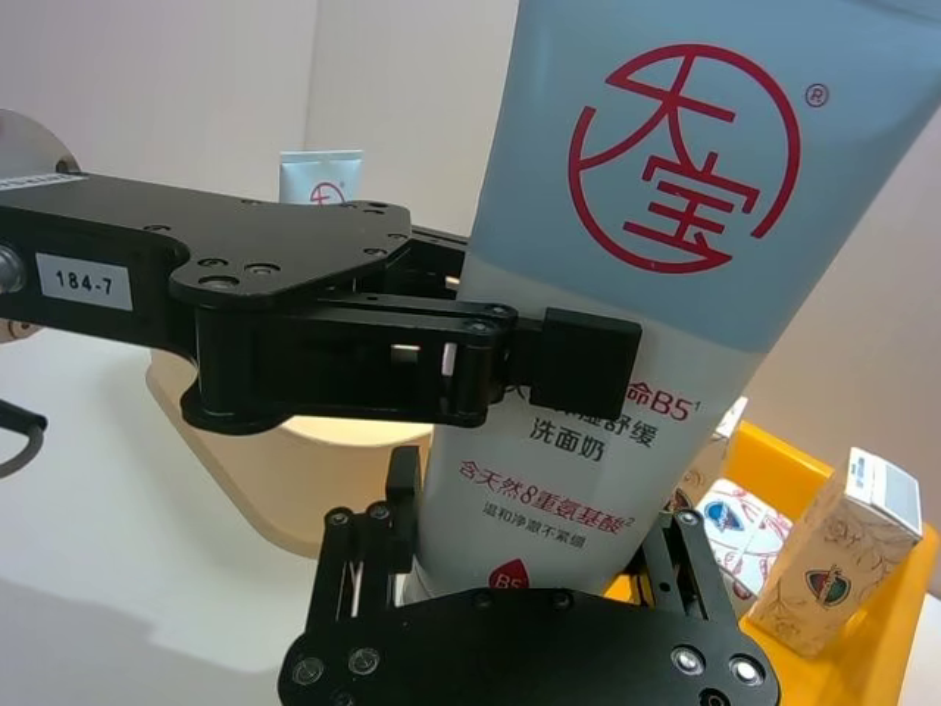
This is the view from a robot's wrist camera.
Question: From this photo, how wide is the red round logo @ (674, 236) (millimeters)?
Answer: 32 millimeters

